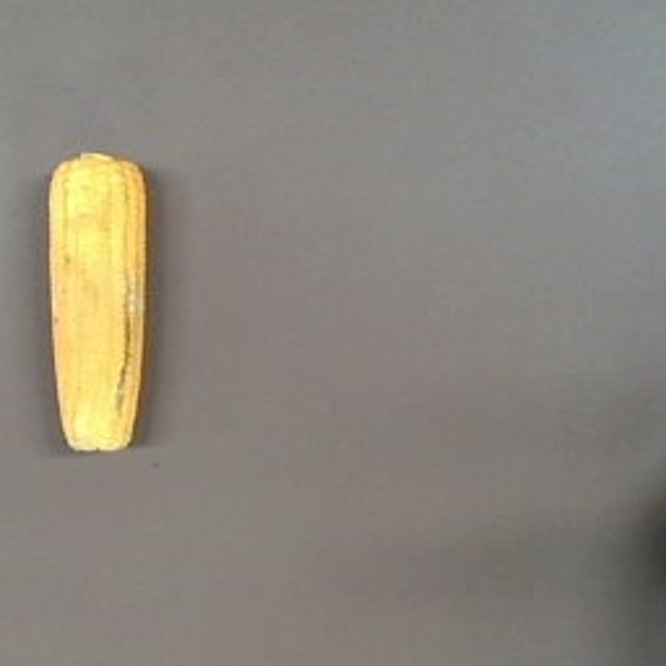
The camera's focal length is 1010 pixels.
1. Not the length, the width: how wide is the corn at (x=100, y=204)?
A. 4.7 cm
B. 2.3 cm
A.
2. Report the longest visible dimension of the corn at (x=100, y=204).
A. 3.9 cm
B. 7.7 cm
C. 15.2 cm
C.
